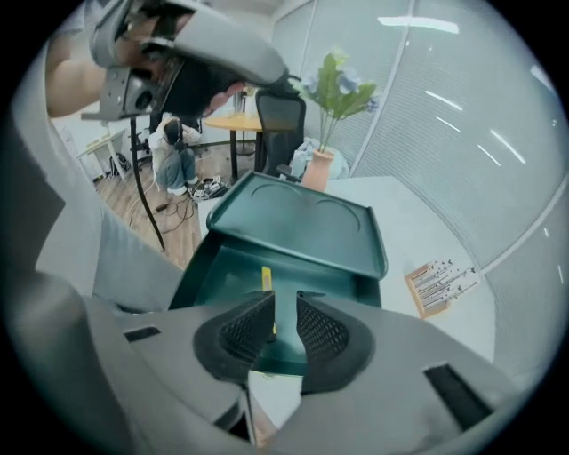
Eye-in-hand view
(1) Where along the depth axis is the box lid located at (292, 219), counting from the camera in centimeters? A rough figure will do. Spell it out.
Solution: nineteen centimetres
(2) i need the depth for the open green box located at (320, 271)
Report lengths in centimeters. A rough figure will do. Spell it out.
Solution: twenty-one centimetres
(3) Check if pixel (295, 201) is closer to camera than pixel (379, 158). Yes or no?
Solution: yes
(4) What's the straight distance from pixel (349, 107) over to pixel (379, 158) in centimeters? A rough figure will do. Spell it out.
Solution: eighty-four centimetres
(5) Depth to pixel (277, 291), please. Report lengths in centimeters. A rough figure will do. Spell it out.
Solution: eighteen centimetres
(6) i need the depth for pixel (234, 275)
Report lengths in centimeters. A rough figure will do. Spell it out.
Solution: nineteen centimetres
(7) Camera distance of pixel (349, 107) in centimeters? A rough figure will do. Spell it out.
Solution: eighteen centimetres
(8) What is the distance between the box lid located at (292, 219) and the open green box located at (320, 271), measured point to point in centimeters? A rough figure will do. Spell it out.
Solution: ten centimetres
